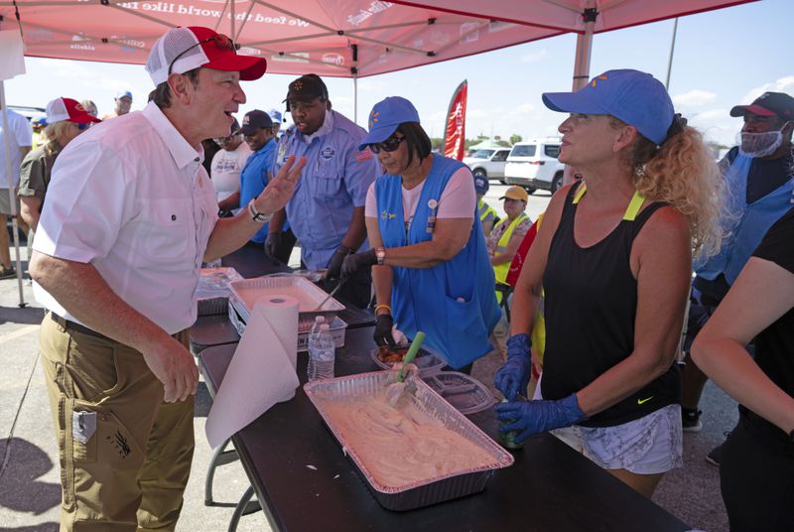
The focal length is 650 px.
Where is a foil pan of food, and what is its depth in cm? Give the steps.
Location: (407, 441)
Edges: (304, 387), (486, 480)
Span in pixels = sqrt((486 - 304)^2 + (480 - 387)^2) = 204 px
Physical span: about 45.7 cm
Depth = focal length * physical span / span in pixels = 650 * 45.7 / 204 = 145.6 cm
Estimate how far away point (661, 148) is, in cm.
159.7
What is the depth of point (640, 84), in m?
1.552
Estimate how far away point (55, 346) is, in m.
1.640
